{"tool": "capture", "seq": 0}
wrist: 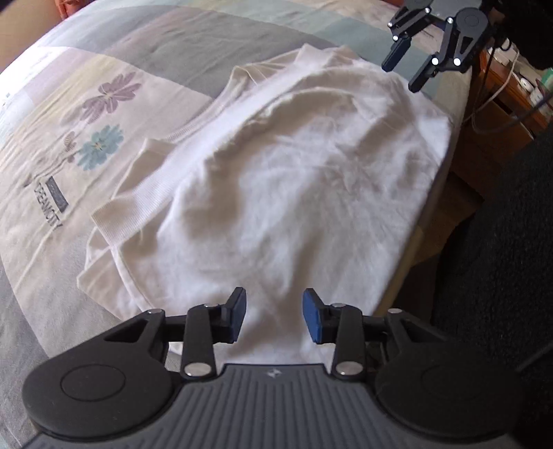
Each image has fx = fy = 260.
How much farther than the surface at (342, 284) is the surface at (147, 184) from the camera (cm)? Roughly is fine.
About 4 centimeters further away.
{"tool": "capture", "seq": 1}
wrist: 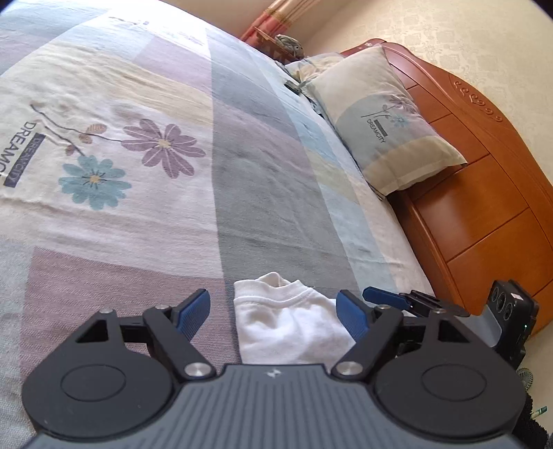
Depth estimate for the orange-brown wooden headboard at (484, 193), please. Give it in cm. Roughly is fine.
Maybe 66 centimeters.
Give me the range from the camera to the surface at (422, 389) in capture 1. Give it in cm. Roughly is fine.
About 5 centimeters.
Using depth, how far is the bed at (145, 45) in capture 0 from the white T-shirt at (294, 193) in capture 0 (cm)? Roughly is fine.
approx 50 centimeters
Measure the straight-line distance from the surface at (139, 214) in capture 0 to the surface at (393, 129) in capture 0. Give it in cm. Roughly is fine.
Around 30 centimeters, point to point.
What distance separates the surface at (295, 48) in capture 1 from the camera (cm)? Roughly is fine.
The depth is 143 centimeters.
